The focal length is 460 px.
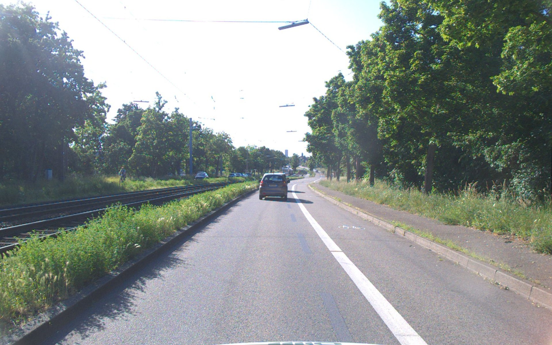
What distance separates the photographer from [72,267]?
540 centimetres

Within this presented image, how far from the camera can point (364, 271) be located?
729 cm

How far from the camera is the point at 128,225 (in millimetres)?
7784

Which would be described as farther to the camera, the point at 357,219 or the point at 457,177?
the point at 457,177

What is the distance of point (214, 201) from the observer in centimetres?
1659

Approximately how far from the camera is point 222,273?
701cm

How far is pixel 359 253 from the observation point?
29.6ft

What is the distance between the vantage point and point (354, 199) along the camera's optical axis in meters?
26.6

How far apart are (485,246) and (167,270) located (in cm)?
617

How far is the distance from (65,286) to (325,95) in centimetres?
3846

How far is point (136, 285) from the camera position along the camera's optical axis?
619 centimetres

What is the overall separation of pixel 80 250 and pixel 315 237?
6.30 metres

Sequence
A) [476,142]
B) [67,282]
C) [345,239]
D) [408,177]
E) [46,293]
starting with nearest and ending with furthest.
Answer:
[46,293] < [67,282] < [345,239] < [476,142] < [408,177]

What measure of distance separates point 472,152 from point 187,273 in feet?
68.1

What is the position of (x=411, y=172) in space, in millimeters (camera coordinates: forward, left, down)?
(38135, -10747, 208)

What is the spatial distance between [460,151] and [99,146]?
60.4 metres

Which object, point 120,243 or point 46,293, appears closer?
point 46,293

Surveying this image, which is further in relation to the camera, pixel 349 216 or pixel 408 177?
pixel 408 177

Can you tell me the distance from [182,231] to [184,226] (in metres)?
0.81

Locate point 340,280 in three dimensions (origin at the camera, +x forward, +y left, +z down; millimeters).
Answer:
(6587, -846, 1498)

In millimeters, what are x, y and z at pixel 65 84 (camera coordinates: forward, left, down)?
(33506, 15523, -5872)

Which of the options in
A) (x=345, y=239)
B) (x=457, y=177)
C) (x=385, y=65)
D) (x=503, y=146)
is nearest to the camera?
(x=345, y=239)

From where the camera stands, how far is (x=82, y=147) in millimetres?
59830
